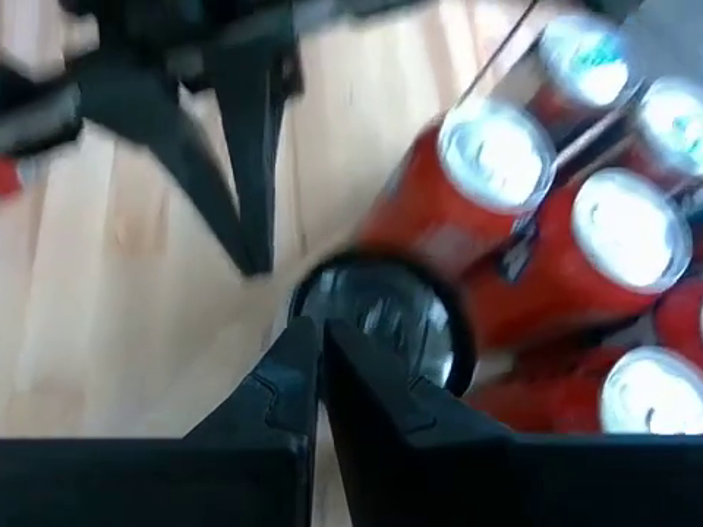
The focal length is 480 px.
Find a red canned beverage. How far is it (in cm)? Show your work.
Location: (571, 81)
Edges: (533, 43), (613, 110)
Size in pixels = sqrt((613 - 533)**2 + (110 - 43)**2) = 104 px
Real size ~ 4.9 cm
Depth = focal length * real size / size in pixels = 480 * 4.9 / 104 = 22.6 cm
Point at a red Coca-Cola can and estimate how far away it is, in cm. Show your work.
Location: (672, 141)
Edges: (621, 120), (684, 192)
Size in pixels = sqrt((684 - 621)**2 + (192 - 120)**2) = 96 px
Real size ~ 4.4 cm
Depth = focal length * real size / size in pixels = 480 * 4.4 / 96 = 22.0 cm
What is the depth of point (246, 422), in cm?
6.1
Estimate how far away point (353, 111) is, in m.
0.421
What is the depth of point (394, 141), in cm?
41.6
